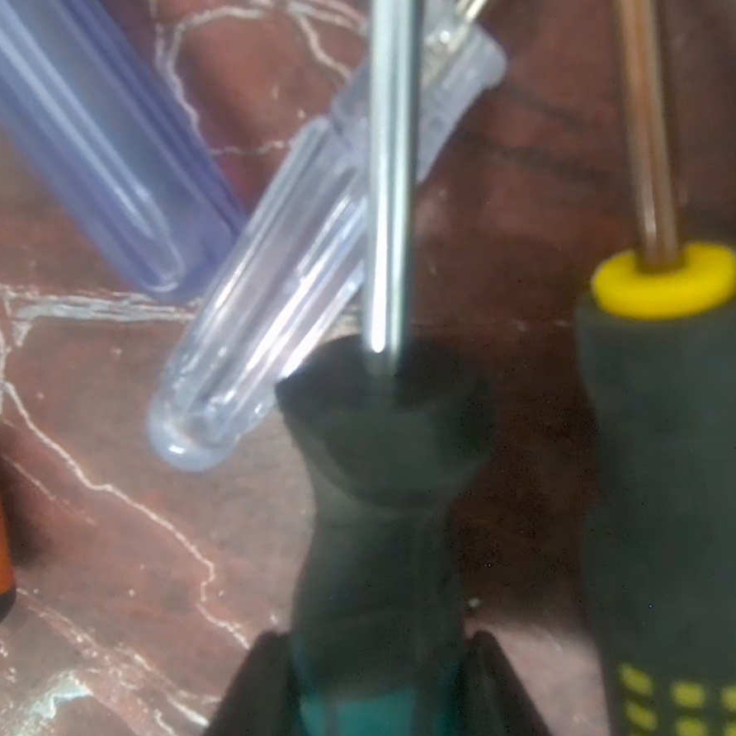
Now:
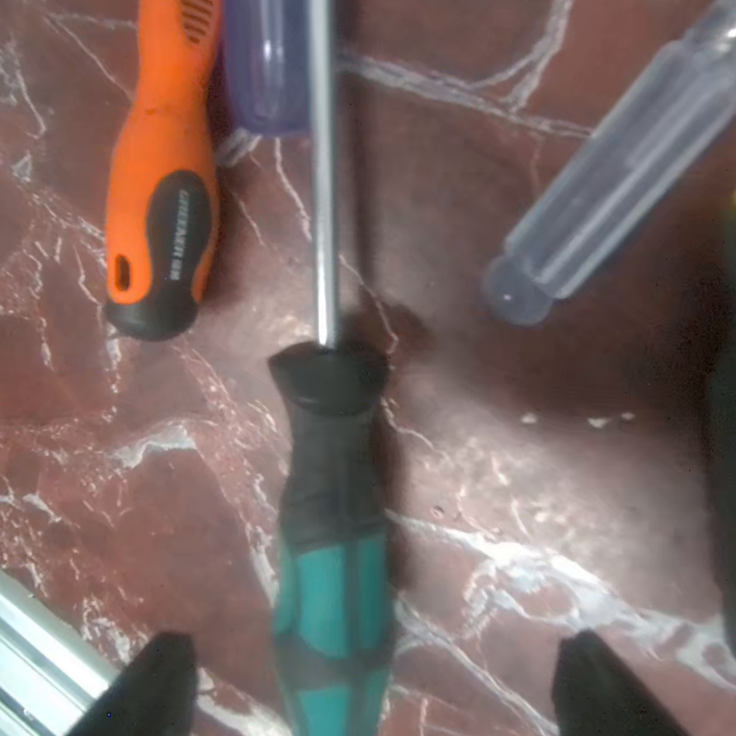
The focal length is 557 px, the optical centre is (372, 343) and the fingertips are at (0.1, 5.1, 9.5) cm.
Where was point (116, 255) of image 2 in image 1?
out of view
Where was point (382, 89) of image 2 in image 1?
[78, 324]
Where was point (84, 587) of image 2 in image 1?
out of view
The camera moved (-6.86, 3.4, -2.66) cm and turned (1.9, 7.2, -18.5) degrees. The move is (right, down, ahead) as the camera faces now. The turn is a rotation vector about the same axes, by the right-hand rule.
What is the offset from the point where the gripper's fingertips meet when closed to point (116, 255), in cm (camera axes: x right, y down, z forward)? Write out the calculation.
Same point in image 1: out of view, so can't triangulate
Depth ≈ 12.9 cm
Right of the camera = (x - centre x) * depth / focal length = (116 - 372) * 12.9 / 557 = -5.9 cm
Down from the camera = (y - centre y) * depth / focal length = (255 - 343) * 12.9 / 557 = -2.0 cm
Offset = (right, down, depth) - fingertips = (-5.9, -2.0, 12.9) - (0.1, 5.1, 9.5) = (-6.0, -7.1, 3.4) cm
Would the fingertips close on that exact spot? no
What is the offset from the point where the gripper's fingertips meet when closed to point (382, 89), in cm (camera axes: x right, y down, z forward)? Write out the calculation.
Same point in image 1: (78, 324)
Lens distortion: small
Without the rotation = (78, 324) rotated by (-1.9, -7.2, 18.5) degrees = (5, 231)
Disparity in x = 5 - 382 = -377 px
Pixels from centre = 5 - 372 = -367 px
Depth = (focal length * move right - pixels from centre * move ahead) / disparity = (557 * (-6.86) - (-367) * (-2.66)) / (-377) = (-3821.02 - 976.22) / (-377) = -4797.24 / (-377) = 12.7 cm
Right of the camera ≈ 0.2 cm
Down from the camera ≈ -5.4 cm
Offset = (right, down, depth) - fingertips = (0.2, -5.4, 12.7) - (0.1, 5.1, 9.5) = (0.1, -10.5, 3.2) cm
Would the fingertips close on that exact spot? no
